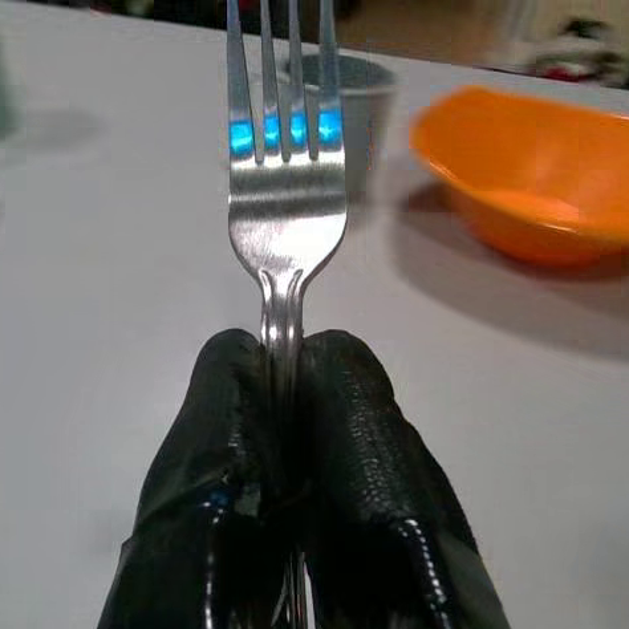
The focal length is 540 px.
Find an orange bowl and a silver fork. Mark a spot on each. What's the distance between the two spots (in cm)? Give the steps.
Orange bowl: pixel (555, 182), depth ≈ 37.1 cm
Silver fork: pixel (287, 198), depth ≈ 11.4 cm
Gap across the image ≈ 22.0 cm
Depth gap = 37.1 - 11.4 = 25.7 cm
Total distance = √(gap across the image² + depth gap²) = √(22.0² + 25.7²) = 33.8 cm
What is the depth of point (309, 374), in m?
0.09
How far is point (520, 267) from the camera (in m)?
0.32
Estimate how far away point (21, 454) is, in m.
0.22
